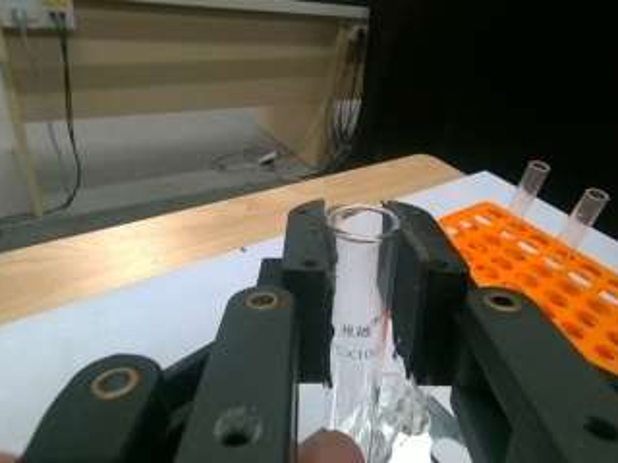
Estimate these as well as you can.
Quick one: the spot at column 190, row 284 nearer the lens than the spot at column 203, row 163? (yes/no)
Yes
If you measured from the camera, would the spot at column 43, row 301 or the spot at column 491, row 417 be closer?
The spot at column 491, row 417 is nearer the lens.
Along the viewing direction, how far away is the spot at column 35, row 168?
Estimated at 1350 mm.
